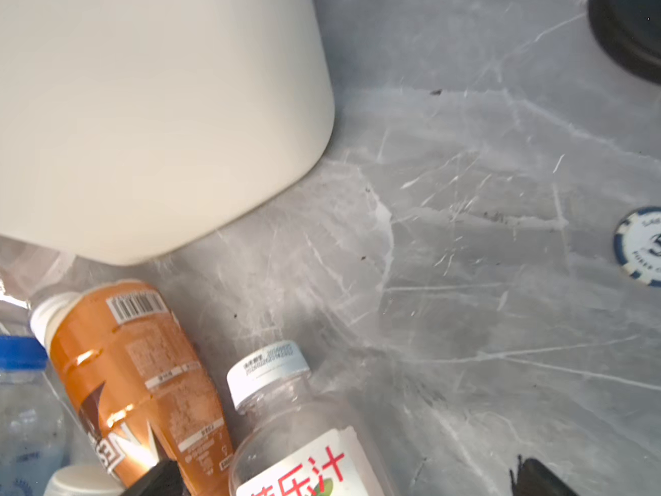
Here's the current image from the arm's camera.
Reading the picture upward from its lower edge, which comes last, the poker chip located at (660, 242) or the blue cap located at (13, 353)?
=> The poker chip.
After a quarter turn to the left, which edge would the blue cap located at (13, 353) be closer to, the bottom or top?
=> Bottom.
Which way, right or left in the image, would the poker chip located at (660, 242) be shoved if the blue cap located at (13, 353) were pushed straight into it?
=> Right.
